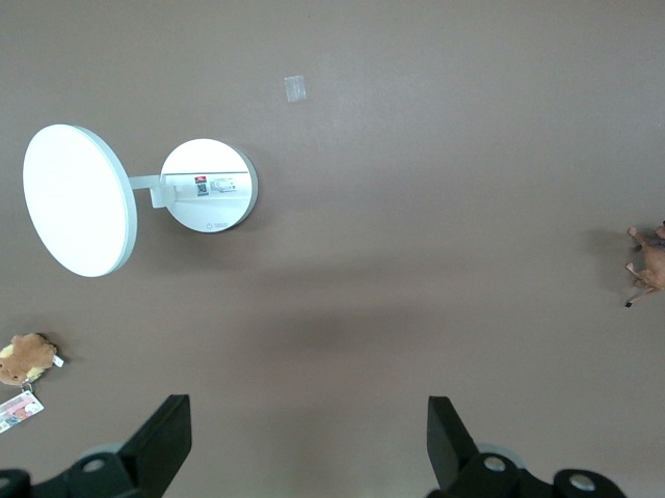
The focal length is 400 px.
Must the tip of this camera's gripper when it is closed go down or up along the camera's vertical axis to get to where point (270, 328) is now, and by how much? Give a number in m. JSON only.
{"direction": "down", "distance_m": 0.045}

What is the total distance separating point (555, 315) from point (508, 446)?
215 millimetres

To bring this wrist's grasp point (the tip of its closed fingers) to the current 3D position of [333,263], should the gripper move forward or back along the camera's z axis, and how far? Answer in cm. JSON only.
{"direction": "forward", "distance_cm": 39.2}

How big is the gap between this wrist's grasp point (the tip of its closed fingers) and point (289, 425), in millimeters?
489

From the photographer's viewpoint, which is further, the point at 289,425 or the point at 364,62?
the point at 289,425

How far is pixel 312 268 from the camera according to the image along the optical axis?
559 mm

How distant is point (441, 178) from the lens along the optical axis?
53.2cm

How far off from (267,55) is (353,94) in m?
0.119

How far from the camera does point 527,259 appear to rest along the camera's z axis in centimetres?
55.1

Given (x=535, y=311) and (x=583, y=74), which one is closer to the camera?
(x=583, y=74)

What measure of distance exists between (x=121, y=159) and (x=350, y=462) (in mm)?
552

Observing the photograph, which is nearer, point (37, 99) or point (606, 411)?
point (37, 99)

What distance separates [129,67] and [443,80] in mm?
401

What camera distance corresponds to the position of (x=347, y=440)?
610 millimetres

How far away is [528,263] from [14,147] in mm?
713

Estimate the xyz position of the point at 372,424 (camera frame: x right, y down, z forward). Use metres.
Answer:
(0.055, 0.258, 0.604)

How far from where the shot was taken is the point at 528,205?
537 millimetres

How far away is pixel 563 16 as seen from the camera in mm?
490

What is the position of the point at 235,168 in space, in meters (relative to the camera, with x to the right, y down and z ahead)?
(-0.126, -0.107, 0.504)

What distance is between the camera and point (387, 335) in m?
0.576

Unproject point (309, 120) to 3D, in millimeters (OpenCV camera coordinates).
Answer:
(-34, -172, 520)

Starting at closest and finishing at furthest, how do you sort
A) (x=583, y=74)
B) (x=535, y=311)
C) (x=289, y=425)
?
1. (x=583, y=74)
2. (x=535, y=311)
3. (x=289, y=425)

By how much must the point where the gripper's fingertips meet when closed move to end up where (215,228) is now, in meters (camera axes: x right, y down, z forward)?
(-0.143, -0.094, 0.351)

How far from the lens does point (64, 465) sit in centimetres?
62.9

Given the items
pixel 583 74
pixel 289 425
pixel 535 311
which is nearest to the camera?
pixel 583 74

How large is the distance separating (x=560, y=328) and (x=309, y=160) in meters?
0.425

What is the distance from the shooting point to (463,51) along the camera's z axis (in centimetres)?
50.0
